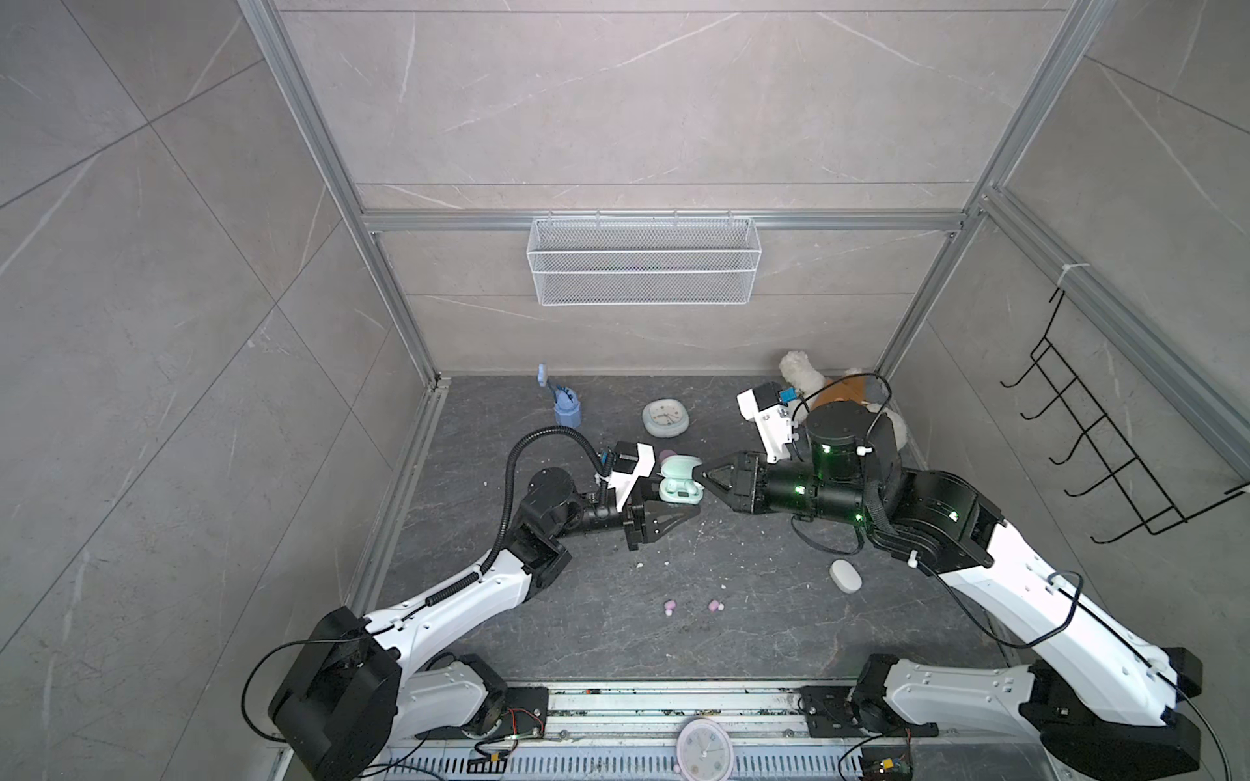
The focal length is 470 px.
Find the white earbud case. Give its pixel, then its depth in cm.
(849, 580), 85.2 cm
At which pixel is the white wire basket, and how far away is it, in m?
(572, 271), 0.955 m
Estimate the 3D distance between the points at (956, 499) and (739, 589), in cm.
53.8
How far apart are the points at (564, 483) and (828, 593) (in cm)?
58.3
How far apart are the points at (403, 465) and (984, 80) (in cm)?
134.6
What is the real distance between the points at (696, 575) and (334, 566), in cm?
68.1
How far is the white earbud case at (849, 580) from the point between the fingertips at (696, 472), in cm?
46.3
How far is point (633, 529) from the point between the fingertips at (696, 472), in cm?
10.8
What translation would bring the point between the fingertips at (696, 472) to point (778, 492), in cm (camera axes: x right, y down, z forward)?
7.5, 1.0, -9.3
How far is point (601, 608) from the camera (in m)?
0.86
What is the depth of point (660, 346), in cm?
118.9
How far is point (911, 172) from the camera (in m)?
0.89
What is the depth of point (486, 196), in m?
0.91
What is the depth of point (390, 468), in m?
1.09
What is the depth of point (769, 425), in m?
0.54
